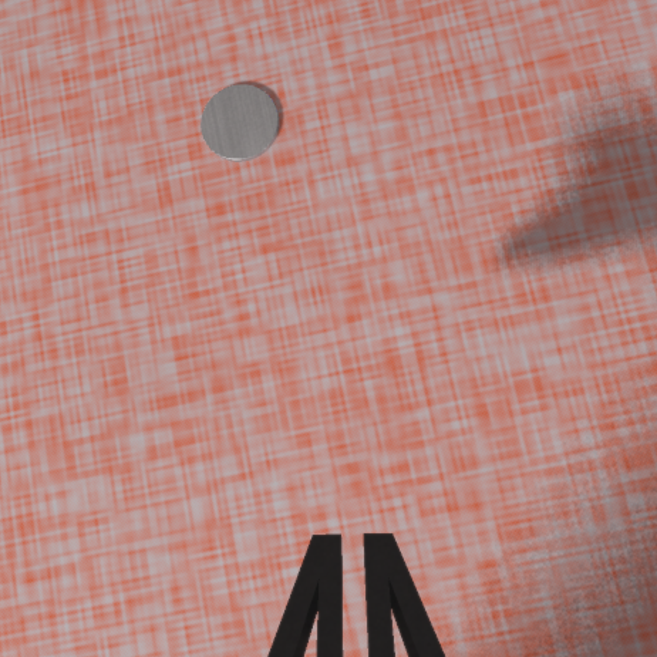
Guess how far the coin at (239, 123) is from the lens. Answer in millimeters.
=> 169 mm
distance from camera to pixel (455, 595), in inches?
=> 6.0 in
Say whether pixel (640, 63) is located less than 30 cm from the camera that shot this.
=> yes
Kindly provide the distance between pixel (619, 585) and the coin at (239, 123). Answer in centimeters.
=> 16.1 cm
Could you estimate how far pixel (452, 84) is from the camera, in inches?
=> 6.5 in
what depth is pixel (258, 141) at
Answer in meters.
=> 0.168 m
